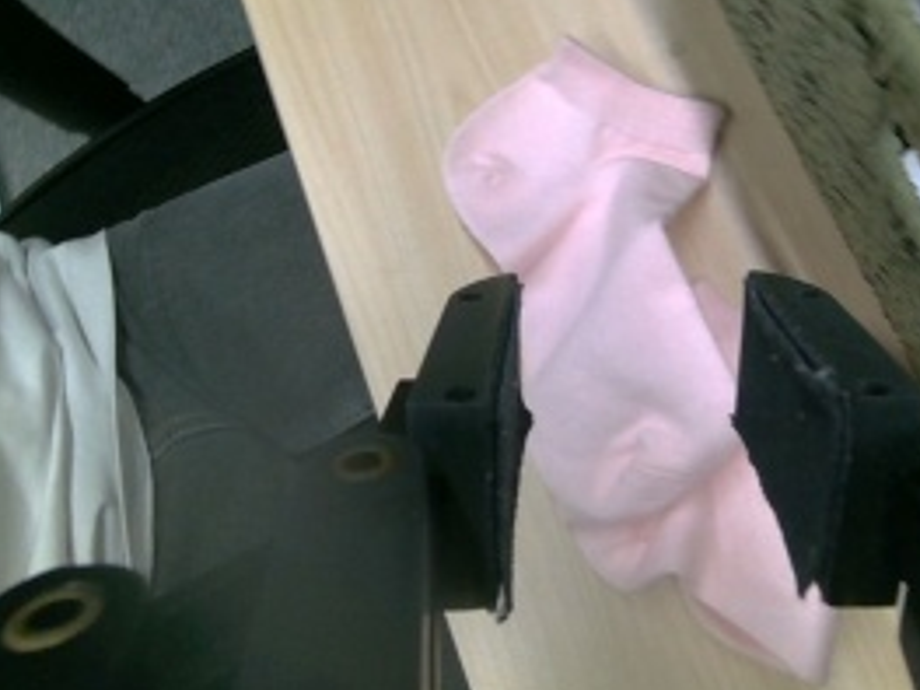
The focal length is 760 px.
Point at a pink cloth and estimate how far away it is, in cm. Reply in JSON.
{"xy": [578, 159], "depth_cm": 26.4}
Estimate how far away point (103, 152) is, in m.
0.542
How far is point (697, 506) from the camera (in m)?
0.243
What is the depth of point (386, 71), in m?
0.292
